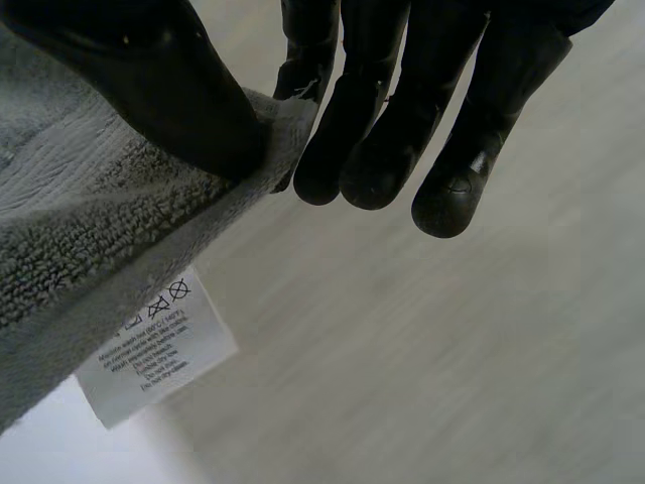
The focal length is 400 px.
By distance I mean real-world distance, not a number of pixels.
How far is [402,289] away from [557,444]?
26.2 centimetres

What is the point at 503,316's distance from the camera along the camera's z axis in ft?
1.722

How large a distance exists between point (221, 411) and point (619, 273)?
1.874 feet

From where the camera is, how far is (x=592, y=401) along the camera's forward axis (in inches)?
18.98

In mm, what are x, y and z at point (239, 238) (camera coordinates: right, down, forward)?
(-125, 0, 628)

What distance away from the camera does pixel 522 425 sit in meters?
0.491

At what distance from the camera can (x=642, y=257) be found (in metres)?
0.508

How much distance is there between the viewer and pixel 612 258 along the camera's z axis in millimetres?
514

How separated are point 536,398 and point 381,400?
194 millimetres

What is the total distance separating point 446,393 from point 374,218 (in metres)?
0.259

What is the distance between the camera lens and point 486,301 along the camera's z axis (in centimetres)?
53.3

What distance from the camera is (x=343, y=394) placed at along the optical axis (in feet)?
1.779

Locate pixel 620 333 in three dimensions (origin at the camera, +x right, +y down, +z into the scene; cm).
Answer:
(37.8, 11.9, 49.3)

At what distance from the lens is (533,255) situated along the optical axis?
53.5 centimetres

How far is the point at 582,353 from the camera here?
1.628 feet

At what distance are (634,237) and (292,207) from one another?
18.47 inches

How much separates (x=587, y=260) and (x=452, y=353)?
0.216 m

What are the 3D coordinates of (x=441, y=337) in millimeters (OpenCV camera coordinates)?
(166, 133, 534)
